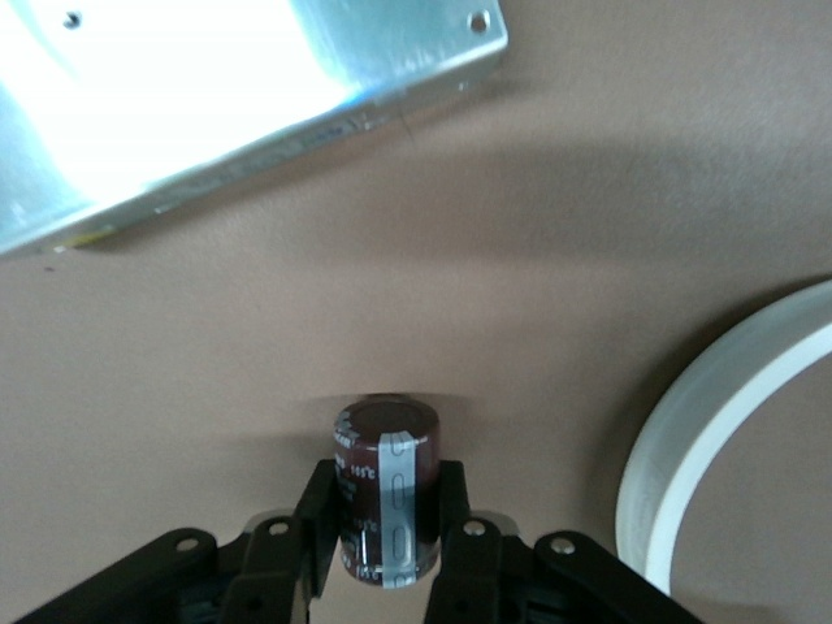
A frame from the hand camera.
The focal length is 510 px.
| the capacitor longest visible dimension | 5.4 centimeters |
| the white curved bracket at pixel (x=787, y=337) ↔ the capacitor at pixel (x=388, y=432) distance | 11.1 centimeters |
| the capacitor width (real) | 2.7 centimeters |
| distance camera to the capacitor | 13.8 centimeters |
